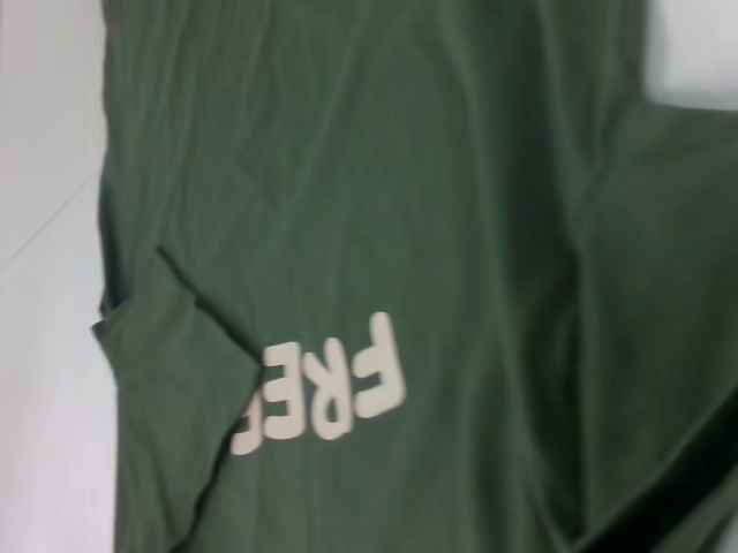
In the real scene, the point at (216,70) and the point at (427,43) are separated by 0.216 m, point to point.
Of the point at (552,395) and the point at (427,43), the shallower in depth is the point at (552,395).
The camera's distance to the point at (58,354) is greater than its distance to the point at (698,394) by 0.472 m.
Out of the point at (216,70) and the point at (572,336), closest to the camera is the point at (572,336).
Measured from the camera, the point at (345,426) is 0.350 m away.
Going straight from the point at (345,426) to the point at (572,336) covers 0.142 m.
